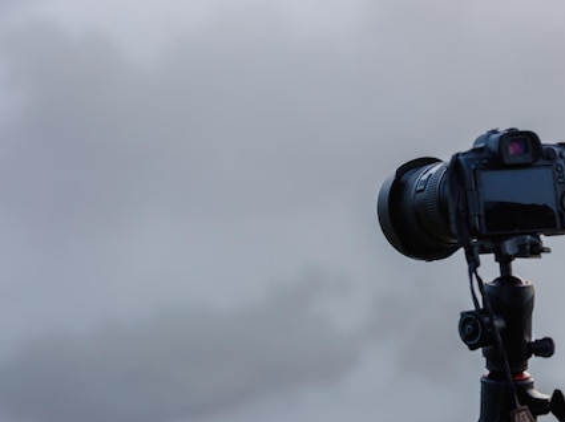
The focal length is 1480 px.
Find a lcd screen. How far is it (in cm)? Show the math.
Position in the image: (519, 199)
Edges: (480, 197), (556, 203)
Size in the image = √((556 - 480)² + (203 - 197)²) = 76 px
Actual size ≈ 5.7 cm
Distance = focal length · actual size / size in the image = 1480 · 5.7 / 76 = 111.0 cm
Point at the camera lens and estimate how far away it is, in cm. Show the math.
Position in the image: (418, 210)
Edges: (412, 161), (424, 260)
Size in the image = √((424 - 412)² + (260 - 161)²) = 100 px
Actual size ≈ 8.3 cm
Distance = focal length · actual size / size in the image = 1480 · 8.3 / 100 = 122.8 cm
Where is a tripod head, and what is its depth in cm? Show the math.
Position in the image: (512, 328)
Edges: (497, 244), (535, 414)
Size in the image = √((535 - 497)² + (414 - 244)²) = 174 px
Actual size ≈ 13.3 cm
Distance = focal length · actual size / size in the image = 1480 · 13.3 / 174 = 113.1 cm
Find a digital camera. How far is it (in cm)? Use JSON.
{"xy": [487, 195], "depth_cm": 109.5}
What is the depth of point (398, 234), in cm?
124.9
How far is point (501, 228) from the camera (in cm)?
109.7
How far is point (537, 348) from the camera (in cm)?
114.8
